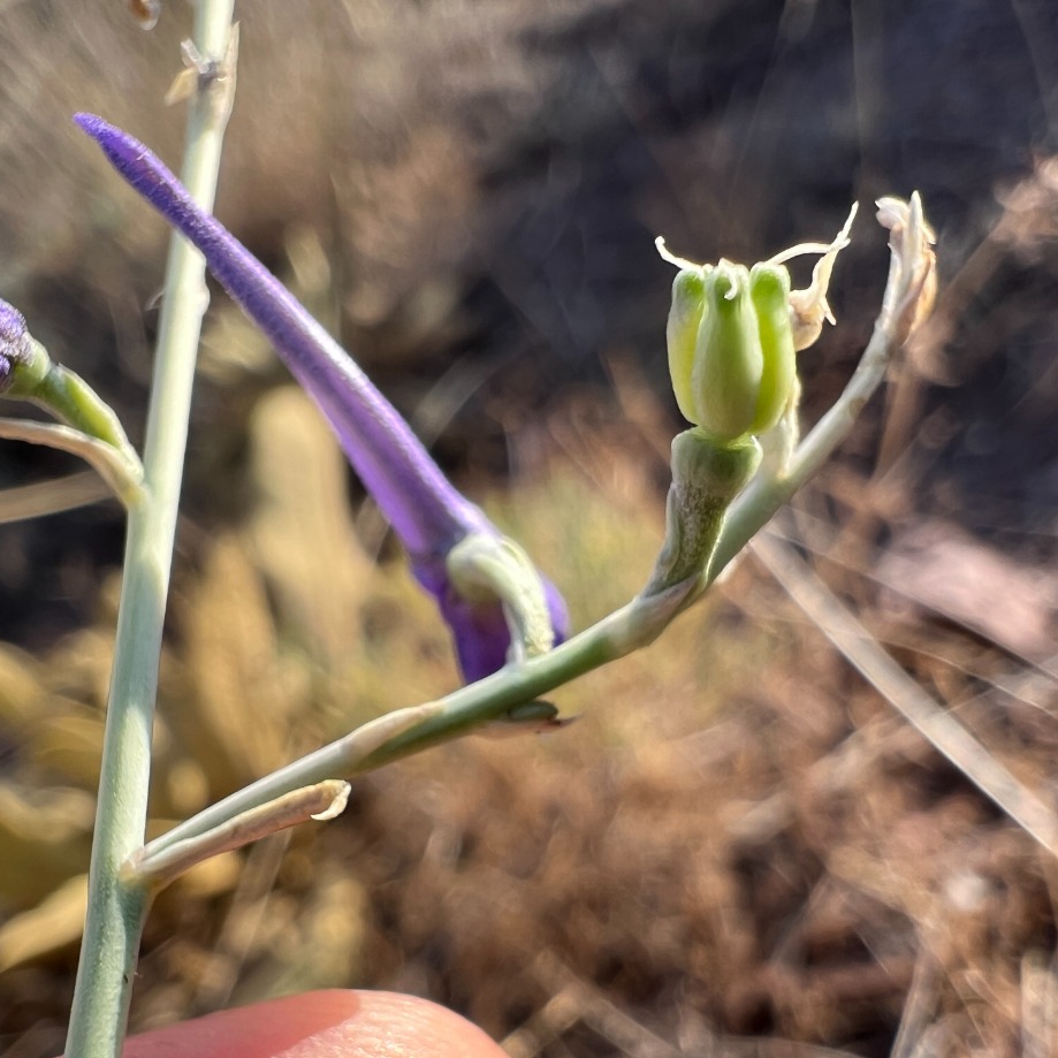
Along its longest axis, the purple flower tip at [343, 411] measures 22 millimeters.
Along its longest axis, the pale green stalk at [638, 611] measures 28 millimeters.
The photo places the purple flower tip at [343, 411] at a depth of 47 millimeters.
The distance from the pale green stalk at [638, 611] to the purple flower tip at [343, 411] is 13 millimeters.
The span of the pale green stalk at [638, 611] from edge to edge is 1 millimeter.
